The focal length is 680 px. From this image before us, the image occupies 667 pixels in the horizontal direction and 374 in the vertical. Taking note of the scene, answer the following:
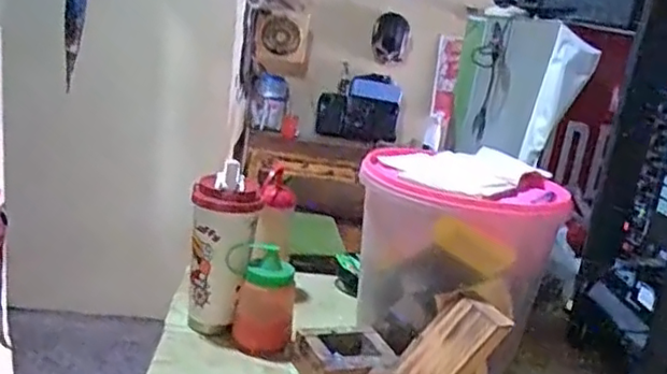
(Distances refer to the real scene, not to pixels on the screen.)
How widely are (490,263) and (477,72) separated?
0.889 metres

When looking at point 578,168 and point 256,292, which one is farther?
point 578,168

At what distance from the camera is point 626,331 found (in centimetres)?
82.7

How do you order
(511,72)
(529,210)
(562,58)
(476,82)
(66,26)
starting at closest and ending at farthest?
1. (529,210)
2. (562,58)
3. (511,72)
4. (476,82)
5. (66,26)

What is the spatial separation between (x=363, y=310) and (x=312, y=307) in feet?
0.427

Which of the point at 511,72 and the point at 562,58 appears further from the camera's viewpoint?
the point at 511,72

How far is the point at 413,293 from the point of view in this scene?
81.3 cm

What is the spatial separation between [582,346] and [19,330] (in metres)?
2.116

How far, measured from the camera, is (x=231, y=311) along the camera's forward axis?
2.825 feet

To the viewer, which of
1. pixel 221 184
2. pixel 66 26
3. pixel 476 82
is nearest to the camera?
pixel 221 184

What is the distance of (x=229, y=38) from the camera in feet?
9.131

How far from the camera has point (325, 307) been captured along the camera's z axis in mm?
979

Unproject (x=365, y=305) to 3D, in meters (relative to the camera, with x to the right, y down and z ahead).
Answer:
(0.040, 0.150, 0.857)

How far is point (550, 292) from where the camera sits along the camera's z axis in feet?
3.223

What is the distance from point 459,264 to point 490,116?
785mm

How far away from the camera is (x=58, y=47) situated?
8.501ft

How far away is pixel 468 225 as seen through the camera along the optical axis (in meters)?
0.752

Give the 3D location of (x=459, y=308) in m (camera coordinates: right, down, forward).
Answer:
(0.137, 0.132, 0.735)

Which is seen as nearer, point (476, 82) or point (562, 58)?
point (562, 58)

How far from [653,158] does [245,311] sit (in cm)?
53.9

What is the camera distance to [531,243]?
0.787 meters

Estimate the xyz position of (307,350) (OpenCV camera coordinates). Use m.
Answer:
(-0.030, 0.185, 0.768)

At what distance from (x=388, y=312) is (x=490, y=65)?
0.794 metres
